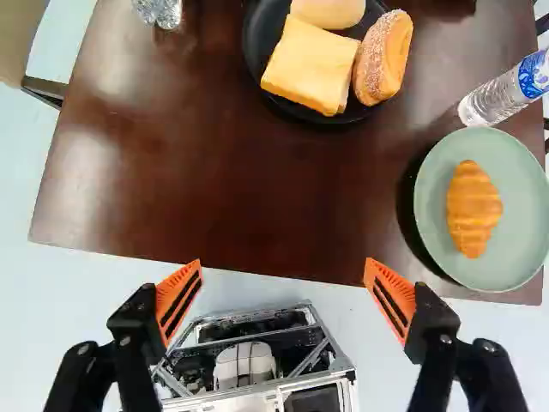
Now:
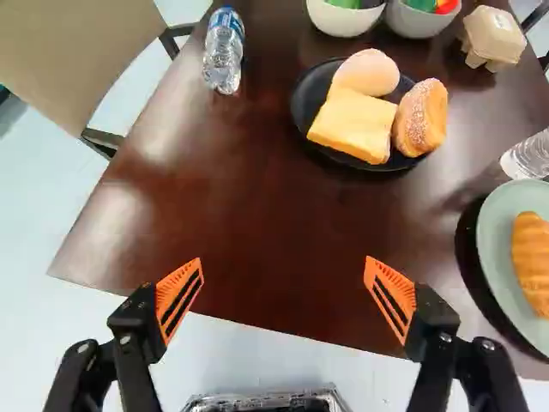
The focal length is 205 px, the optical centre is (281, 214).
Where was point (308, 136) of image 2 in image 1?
[261, 85]
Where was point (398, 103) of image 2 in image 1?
[362, 39]
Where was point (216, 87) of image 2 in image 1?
[156, 22]
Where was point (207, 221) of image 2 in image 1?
[168, 181]
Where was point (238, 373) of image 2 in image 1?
[231, 298]
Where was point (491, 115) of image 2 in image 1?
[463, 51]
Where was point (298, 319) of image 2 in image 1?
[257, 260]
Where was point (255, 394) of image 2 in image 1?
[246, 311]
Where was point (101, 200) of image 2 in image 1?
[59, 166]
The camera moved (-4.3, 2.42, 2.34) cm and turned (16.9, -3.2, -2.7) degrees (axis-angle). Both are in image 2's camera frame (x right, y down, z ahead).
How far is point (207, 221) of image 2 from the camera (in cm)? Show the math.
In image 1: (168, 181)
Lens distortion: small
With the camera's turn undone = (168, 181) rotated by (-16.9, 3.2, 2.7) degrees = (183, 237)
Shift in x = 183 − 207 = -24 px
Pixels from centre = 183 − 281 = -98 px
Depth = (focal length × move right − pixels from centre × move ahead) ÷ shift = (205 × (-4.3) − (-98) × 2.34) ÷ (-24) = (-881.5 − (-229.32)) ÷ (-24) = -652.18 ÷ (-24) = 27.2 cm
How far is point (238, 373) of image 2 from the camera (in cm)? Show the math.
In image 1: (231, 298)
Lens distortion: small
With the camera's turn undone = (231, 298) rotated by (-16.9, 3.2, 2.7) degrees = (229, 376)
Shift in x = 229 − 238 = -9 px, too small to triangulate
Estimated depth ≈ 82.0 cm
